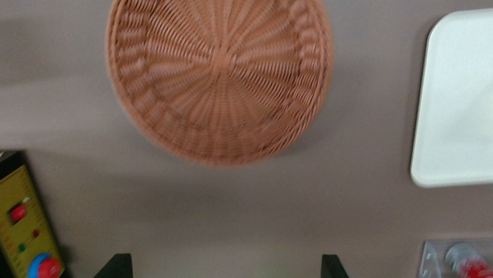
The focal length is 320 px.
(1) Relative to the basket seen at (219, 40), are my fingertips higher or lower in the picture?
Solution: Lower
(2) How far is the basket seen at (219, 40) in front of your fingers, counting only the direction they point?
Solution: 12.2 inches
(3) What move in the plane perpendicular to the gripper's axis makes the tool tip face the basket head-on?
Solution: Left: 1.3 inches; up: 6.4 inches
